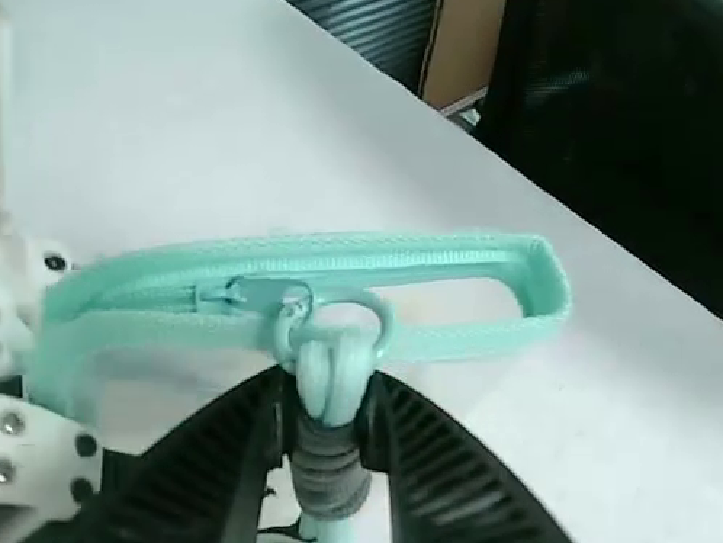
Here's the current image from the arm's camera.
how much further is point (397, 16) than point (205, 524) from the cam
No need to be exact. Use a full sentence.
The front-to-back separation from point (205, 524) back to point (397, 16) is 106 centimetres.
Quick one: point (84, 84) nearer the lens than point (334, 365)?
No
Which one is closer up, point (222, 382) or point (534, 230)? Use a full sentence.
Between point (534, 230) and point (222, 382), the nearer to the camera turns out to be point (222, 382).
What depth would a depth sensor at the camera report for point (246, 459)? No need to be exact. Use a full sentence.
As far as I can tell, point (246, 459) is 10 centimetres from the camera.
